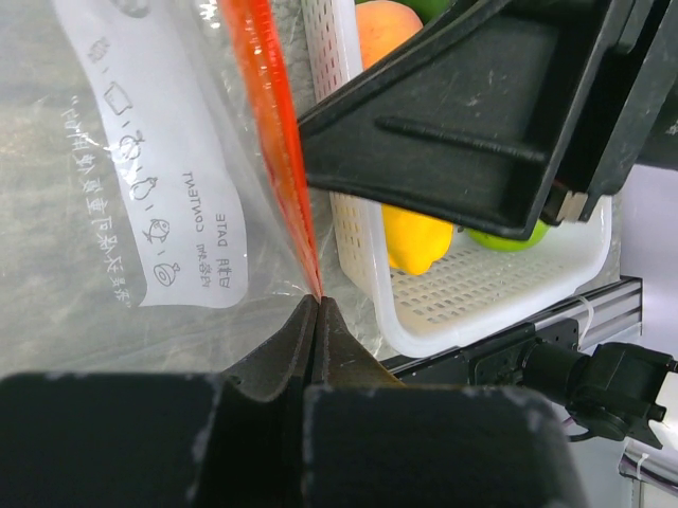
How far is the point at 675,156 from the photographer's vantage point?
13.2cm

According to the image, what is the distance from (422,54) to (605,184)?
6.3 cm

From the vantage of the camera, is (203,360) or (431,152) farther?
(203,360)

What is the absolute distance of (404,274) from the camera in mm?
339

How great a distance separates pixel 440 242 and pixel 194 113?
0.647ft

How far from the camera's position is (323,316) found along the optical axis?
12.0 cm

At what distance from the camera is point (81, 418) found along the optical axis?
3.1 cm

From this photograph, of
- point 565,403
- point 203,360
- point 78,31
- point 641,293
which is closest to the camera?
point 78,31

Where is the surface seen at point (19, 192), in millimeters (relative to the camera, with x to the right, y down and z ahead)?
(-180, -37, 232)

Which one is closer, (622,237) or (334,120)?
(334,120)

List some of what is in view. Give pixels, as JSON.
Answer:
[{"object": "clear zip-top bag", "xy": [128, 127]}]

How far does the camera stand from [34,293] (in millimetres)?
240

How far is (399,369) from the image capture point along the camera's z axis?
38.4 centimetres

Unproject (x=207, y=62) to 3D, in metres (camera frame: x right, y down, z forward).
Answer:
(-0.087, -0.130, 0.276)

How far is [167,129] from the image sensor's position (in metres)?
0.27

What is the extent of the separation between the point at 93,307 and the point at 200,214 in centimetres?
8.8

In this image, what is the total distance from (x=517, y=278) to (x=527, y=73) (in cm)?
25.0

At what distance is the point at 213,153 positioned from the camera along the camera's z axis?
28.1cm
